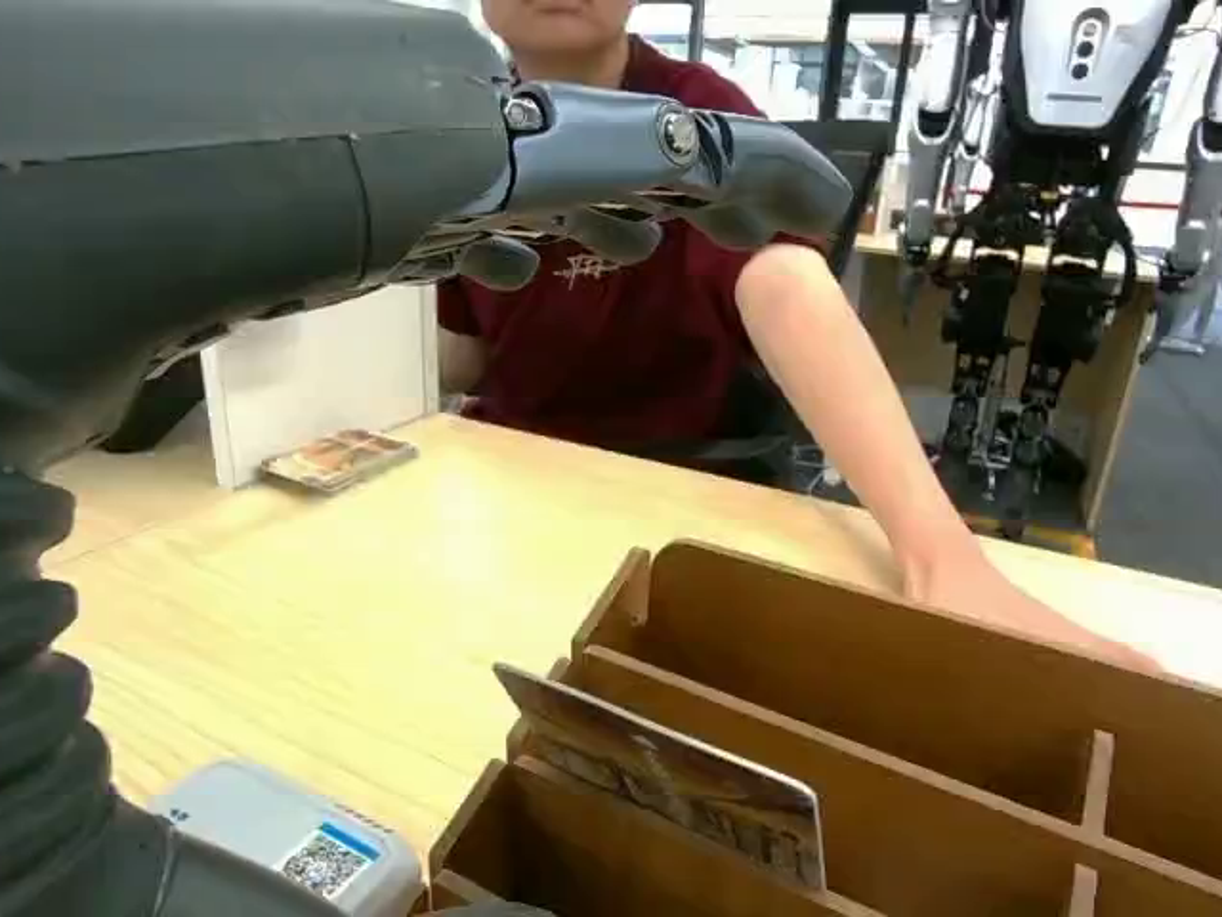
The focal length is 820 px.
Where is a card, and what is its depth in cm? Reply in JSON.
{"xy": [669, 774], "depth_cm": 12.4}
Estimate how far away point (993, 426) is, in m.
1.953
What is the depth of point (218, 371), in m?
0.499
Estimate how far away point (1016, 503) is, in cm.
195.2
